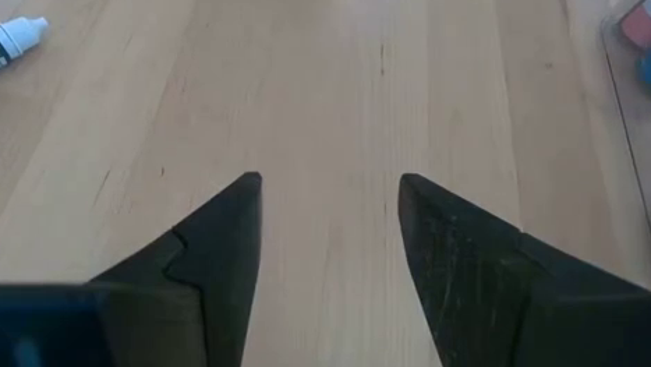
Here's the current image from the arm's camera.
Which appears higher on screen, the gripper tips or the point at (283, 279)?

the gripper tips

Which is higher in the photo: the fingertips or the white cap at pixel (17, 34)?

the white cap at pixel (17, 34)

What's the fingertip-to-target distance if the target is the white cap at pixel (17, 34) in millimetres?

192

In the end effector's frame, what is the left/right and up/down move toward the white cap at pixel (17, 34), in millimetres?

143 to the left / 23 up

